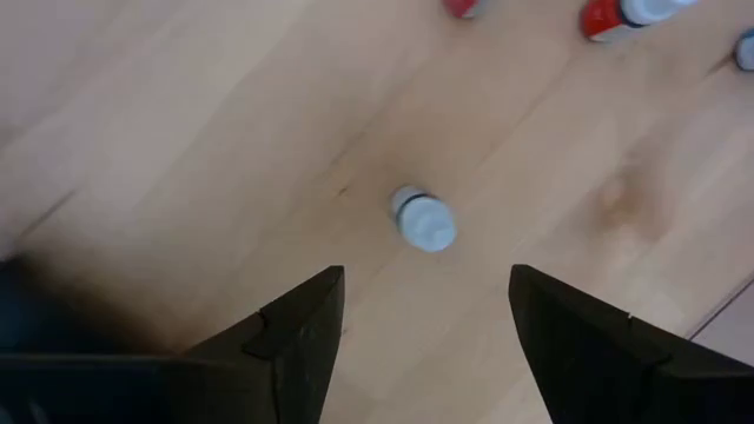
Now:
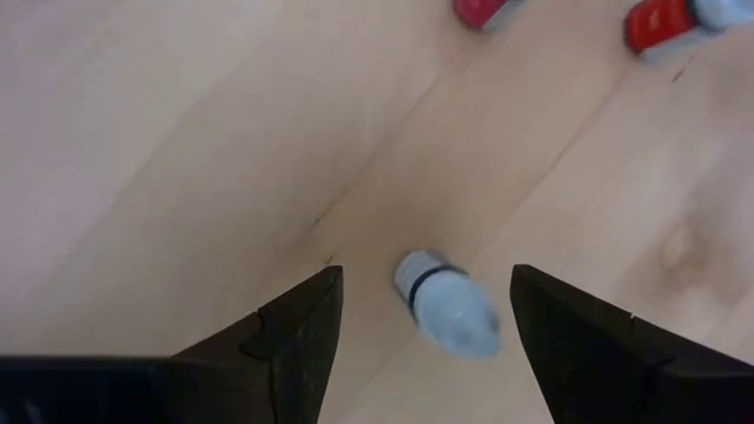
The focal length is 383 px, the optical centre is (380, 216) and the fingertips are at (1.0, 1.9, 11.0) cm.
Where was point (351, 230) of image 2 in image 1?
[358, 169]
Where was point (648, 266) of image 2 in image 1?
[588, 209]
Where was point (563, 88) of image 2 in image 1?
[527, 65]
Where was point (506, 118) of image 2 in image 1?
[481, 87]
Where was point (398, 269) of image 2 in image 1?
[393, 197]
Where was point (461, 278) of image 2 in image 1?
[437, 203]
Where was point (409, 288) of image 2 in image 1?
[397, 207]
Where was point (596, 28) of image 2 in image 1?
[556, 18]
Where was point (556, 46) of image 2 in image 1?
[523, 32]
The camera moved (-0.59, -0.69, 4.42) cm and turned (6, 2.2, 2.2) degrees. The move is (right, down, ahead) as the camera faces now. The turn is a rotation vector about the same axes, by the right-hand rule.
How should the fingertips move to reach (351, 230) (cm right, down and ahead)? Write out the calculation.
In image 1: (358, 169)
Lens distortion: small
With the camera's turn undone = (358, 169) rotated by (-6, -2.2, -2.2) degrees = (342, 210)
Shift in y = 210 - 230 = -20 px
Pixels from centre = 210 - 216 = -6 px
Depth = (focal length × move down - pixels from centre × move ahead) / shift = (383 × (-0.69) - (-6) × 4.42) / (-20) = (-264.27 - (-26.52)) / (-20) = -237.75 / (-20) = 11.9 cm
Right of the camera = (x - centre x) × depth / focal length = (351 - 380) × 11.9 / 383 = -0.9 cm
Down from the camera = (y - centre y) × depth / focal length = (230 - 216) × 11.9 / 383 = 0.4 cm
From the fingertips = (right, down, depth) - fingertips = (-0.9, 0.4, 11.9) - (1.0, 1.9, 11.0) = (-1.9, -1.5, 0.9) cm
Between the fingers? maybe
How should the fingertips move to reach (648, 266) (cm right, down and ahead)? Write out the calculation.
In image 1: (588, 209)
Lens distortion: small
With the camera's turn undone = (588, 209) rotated by (-6, -2.2, -2.2) degrees = (570, 241)
Shift in x = 570 - 648 = -78 px
Pixels from centre = 570 - 380 = 190 px
Depth = (focal length × move right - pixels from centre × move ahead) / shift = (383 × (-0.59) - 190 × 4.42) / (-78) = (-225.97 - 839.8) / (-78) = -1065.77 / (-78) = 13.7 cm
Right of the camera = (x - centre x) × depth / focal length = (648 - 380) × 13.7 / 383 = 9.6 cm
Down from the camera = (y - centre y) × depth / focal length = (266 - 216) × 13.7 / 383 = 1.8 cm
From the fingertips = (right, down, depth) - fingertips = (9.6, 1.8, 13.7) - (1.0, 1.9, 11.0) = (8.6, -0.1, 2.7) cm
Between the fingers? no
